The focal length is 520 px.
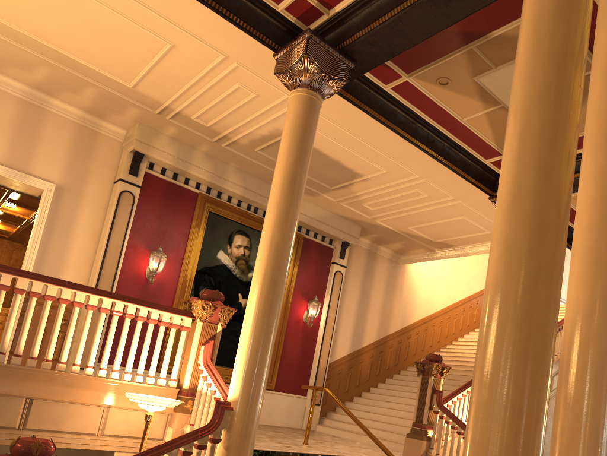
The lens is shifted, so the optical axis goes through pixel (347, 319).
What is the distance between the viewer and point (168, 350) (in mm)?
5820

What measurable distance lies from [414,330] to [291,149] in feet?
30.9

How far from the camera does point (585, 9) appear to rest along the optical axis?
2.57 m

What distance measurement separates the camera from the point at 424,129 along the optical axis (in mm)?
7212

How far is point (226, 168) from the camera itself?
9798 mm

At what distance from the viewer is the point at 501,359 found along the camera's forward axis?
90.5 inches

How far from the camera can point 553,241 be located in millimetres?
2364

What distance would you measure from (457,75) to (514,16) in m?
1.05

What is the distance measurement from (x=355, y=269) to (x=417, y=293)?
2361mm

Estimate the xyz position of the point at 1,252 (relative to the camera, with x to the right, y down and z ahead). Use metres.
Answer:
(-8.32, -1.64, 12.48)

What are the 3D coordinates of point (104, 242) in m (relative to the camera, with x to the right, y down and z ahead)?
(-4.05, -1.30, 8.65)

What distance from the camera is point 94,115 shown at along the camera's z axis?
8772 mm

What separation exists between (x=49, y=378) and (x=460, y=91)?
5599mm

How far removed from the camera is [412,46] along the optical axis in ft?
17.3

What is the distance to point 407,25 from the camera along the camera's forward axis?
4992mm

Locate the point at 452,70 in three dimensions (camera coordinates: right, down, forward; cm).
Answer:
(122, -290, 600)

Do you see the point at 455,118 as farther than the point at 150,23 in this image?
Yes

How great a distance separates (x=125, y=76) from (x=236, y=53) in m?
2.01

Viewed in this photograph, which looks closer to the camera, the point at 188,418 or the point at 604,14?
the point at 604,14

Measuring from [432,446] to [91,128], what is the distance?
795 centimetres

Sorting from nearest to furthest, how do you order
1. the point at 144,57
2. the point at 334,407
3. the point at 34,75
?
the point at 144,57
the point at 34,75
the point at 334,407

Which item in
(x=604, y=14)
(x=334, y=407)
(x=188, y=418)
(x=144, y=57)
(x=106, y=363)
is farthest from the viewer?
(x=334, y=407)

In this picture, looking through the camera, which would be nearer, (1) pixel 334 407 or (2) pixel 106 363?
(2) pixel 106 363
